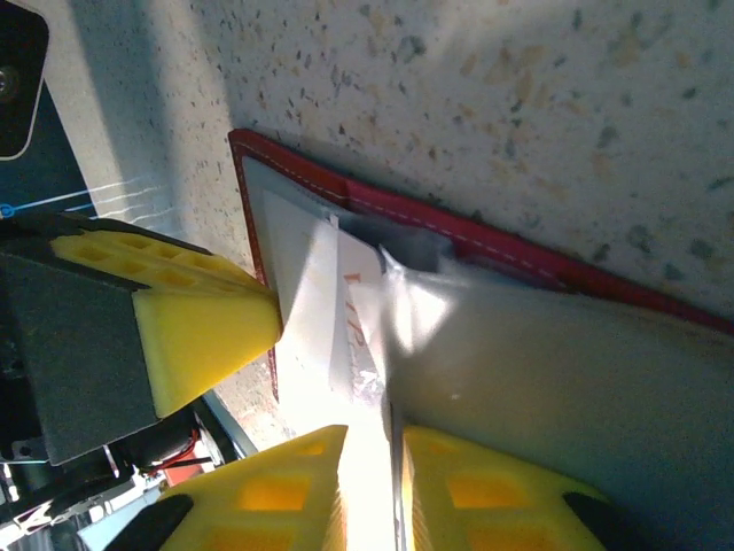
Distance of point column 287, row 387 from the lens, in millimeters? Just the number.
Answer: 155
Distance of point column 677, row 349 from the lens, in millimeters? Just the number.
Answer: 48
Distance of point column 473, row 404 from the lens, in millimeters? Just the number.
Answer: 75
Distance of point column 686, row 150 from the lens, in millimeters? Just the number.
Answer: 44
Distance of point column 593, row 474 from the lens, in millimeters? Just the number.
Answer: 63
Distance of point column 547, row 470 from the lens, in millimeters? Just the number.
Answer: 69
